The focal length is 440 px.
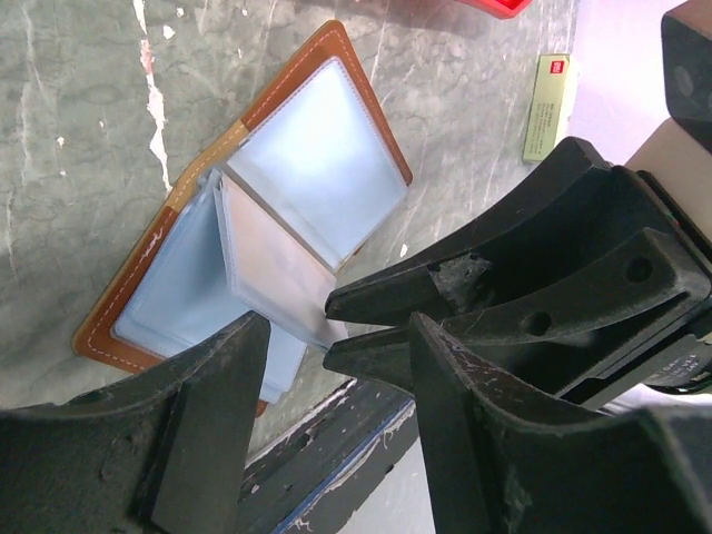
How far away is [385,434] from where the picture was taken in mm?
339

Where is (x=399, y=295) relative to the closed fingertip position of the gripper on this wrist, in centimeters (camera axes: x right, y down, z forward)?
(1.8, -0.8, 3.7)

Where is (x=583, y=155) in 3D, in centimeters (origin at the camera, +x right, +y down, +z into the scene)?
(8.1, -4.1, 15.3)

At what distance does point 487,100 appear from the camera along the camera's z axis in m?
0.378

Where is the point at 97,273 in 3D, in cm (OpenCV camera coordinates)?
(-8.6, 0.1, 14.5)

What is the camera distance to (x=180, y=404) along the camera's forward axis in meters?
0.077

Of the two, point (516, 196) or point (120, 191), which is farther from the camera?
point (516, 196)

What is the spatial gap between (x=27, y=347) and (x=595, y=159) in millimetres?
198

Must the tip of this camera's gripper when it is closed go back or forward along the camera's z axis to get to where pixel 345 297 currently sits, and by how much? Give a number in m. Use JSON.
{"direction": "forward", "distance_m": 0.037}

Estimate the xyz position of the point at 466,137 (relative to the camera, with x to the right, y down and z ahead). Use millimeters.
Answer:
(92, -109, 357)

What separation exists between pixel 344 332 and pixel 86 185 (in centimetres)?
11.6

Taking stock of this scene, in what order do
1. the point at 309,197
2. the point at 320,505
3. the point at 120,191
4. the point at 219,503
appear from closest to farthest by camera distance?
the point at 219,503 → the point at 120,191 → the point at 309,197 → the point at 320,505

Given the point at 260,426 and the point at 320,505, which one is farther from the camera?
the point at 320,505

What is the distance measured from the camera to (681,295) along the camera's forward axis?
12.2 cm

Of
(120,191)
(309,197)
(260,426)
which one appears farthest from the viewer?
(260,426)

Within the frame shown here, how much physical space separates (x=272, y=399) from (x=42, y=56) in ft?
0.529

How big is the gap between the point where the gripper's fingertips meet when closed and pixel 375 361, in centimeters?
2.3

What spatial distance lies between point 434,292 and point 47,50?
0.154m

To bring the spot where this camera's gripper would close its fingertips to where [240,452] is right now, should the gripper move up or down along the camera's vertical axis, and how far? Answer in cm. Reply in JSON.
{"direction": "down", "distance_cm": 3.1}

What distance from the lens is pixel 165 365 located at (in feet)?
0.310

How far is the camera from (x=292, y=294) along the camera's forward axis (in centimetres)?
16.8

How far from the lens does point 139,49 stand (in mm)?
141

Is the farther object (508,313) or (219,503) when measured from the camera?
(508,313)

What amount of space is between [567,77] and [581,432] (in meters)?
0.512

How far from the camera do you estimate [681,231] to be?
0.428ft

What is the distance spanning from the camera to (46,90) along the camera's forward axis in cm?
12.3

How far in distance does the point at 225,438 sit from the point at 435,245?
11.4 cm
